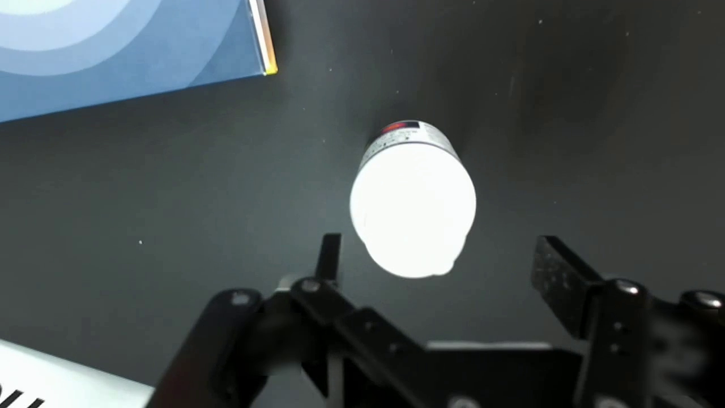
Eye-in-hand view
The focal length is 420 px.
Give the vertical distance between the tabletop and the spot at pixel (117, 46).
1.7 inches
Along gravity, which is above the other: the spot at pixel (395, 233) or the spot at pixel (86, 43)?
The spot at pixel (395, 233)
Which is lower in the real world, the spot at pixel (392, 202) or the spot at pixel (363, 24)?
The spot at pixel (363, 24)
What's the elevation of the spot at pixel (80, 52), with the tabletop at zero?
1.8 inches
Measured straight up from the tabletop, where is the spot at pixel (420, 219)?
3.6 inches
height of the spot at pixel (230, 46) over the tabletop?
1.8 inches
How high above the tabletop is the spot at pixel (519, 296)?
0.0 inches
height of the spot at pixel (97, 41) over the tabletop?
1.7 inches
